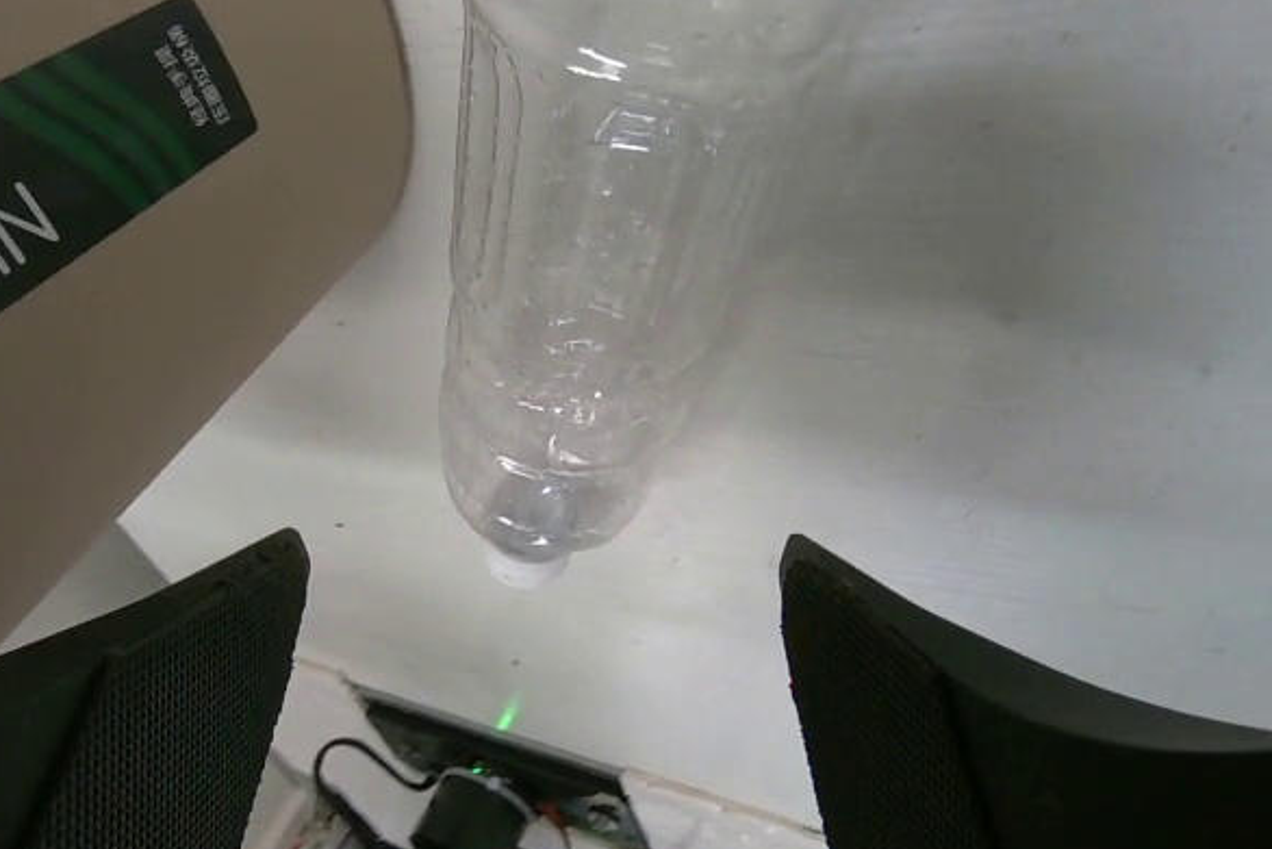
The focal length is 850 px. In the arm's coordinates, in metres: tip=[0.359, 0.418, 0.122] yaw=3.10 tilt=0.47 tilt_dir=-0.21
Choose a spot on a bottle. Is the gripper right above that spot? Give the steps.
Bottle: at (643, 66)
Going straight down, the gripper lands at: (680, 350)
Offset right in the image ~ -0.007 m
Offset up in the image ~ 0.066 m
Image right, in the arm's axes = (cos(yaw), sin(yaw)) = (cos(3.10), sin(3.10)) = (-0.999, 0.042)
Image up, in the arm's axes = (-sin(yaw), cos(yaw)) = (-0.042, -0.999)
Move = offset right * image right + offset up * image up = -0.007 * (-0.999, 0.042) + 0.066 * (-0.042, -0.999) = (0.004, -0.066) m
Target = tip + move = (0.359, 0.418) + (0.004, -0.066) = (0.363, 0.352) m
Distance to move = sqrt(0.004**2 + (-0.066)**2) = 0.066 m
Lined up (within 0.02 m)? 0.066 >= 0.02, so no
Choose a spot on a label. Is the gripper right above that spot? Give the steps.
Label: at (9, 181)
Going straight down, the gripper lands at: (680, 350)
Offset right in the image ~ -0.088 m
Offset up in the image ~ 0.054 m
Image right, in the arm's axes = (cos(yaw), sin(yaw)) = (cos(3.10), sin(3.10)) = (-0.999, 0.042)
Image up, in the arm's axes = (-sin(yaw), cos(yaw)) = (-0.042, -0.999)
Move = offset right * image right + offset up * image up = -0.088 * (-0.999, 0.042) + 0.054 * (-0.042, -0.999) = (0.086, -0.058) m
Target = tip + move = (0.359, 0.418) + (0.086, -0.058) = (0.445, 0.360) m
Distance to move = sqrt(0.086**2 + (-0.058)**2) = 0.104 m
Lined up (within 0.02 m)? 0.104 >= 0.02, so no
